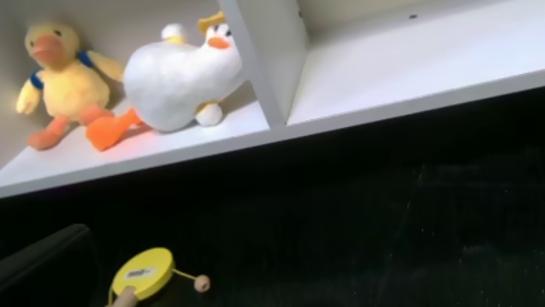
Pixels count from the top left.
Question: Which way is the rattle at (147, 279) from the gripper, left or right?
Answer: left

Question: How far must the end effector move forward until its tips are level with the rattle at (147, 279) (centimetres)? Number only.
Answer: 15.9

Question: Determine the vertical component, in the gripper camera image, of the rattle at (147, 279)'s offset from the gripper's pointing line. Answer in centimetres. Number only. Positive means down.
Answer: 21.0

